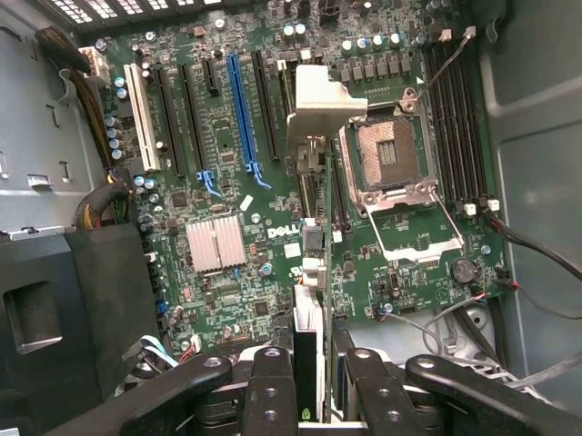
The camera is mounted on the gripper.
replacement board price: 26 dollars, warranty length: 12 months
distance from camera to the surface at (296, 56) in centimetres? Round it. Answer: 28
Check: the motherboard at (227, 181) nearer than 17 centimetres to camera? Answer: No.
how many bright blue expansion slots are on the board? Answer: there is one bright blue slot.
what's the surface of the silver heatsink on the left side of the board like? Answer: ridged with parallel fins
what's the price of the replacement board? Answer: 26 dollars
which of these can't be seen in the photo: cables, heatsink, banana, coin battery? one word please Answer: banana
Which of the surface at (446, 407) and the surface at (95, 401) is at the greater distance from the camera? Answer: surface at (95, 401)
